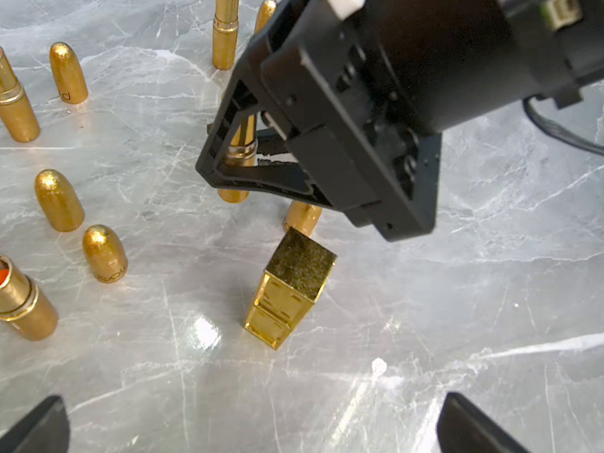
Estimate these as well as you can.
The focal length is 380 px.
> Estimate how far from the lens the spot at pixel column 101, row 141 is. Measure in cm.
Approx. 24.0 centimetres.
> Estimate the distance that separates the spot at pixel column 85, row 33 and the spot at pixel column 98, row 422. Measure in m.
Approx. 0.268 metres.
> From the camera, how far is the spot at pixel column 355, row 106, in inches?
Approx. 3.8 inches.
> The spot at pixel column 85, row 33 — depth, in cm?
Approx. 28.0 centimetres.
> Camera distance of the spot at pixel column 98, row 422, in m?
Approx. 0.173 metres.
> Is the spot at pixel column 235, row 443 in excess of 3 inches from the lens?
Yes.
